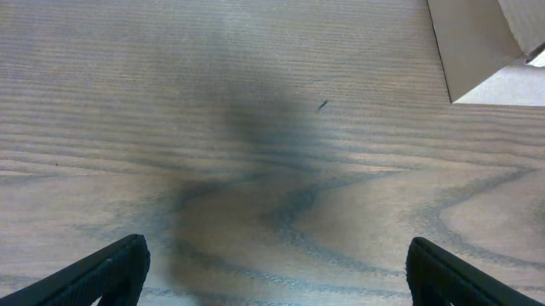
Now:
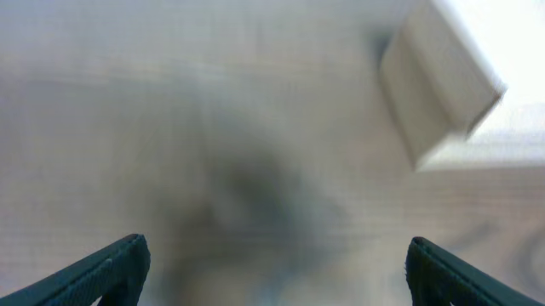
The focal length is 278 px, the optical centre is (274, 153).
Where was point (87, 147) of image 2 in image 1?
[103, 65]
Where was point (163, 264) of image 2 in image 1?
[184, 186]
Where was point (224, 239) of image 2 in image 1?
[244, 166]
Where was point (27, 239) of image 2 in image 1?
[50, 152]
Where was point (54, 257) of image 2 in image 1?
[78, 171]
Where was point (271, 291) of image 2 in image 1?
[289, 218]
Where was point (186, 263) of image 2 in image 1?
[206, 186]
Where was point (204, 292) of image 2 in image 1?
[224, 214]
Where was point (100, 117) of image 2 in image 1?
[116, 34]
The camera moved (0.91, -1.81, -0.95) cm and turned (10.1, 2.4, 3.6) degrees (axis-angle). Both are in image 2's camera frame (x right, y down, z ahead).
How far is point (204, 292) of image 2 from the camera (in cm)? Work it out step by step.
In image 1: (224, 214)
Lens distortion: small
With the camera's turn undone = (224, 214) rotated by (-10.1, -2.4, -3.6) degrees = (214, 272)
Shift in y = 272 - 292 = -20 px
Pixels from centre = 272 - 153 = 119 px
Depth = (focal length * move down - pixels from centre * move ahead) / shift = (278 * (-1.81) - 119 * (-0.95)) / (-20) = (-503.18 - (-113.05)) / (-20) = -390.13 / (-20) = 19.5 cm
